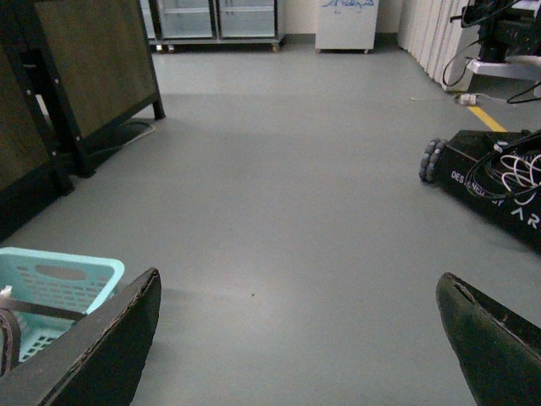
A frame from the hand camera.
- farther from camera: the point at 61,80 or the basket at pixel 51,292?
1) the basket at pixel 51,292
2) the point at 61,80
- 2
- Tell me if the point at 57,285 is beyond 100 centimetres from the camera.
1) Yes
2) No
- 2
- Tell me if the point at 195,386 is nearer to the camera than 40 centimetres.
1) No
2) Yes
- 1
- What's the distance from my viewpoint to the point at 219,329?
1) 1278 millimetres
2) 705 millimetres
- 2
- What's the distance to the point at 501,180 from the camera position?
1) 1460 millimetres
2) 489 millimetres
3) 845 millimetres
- 3
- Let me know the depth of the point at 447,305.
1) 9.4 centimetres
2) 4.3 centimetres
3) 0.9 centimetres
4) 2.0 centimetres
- 1
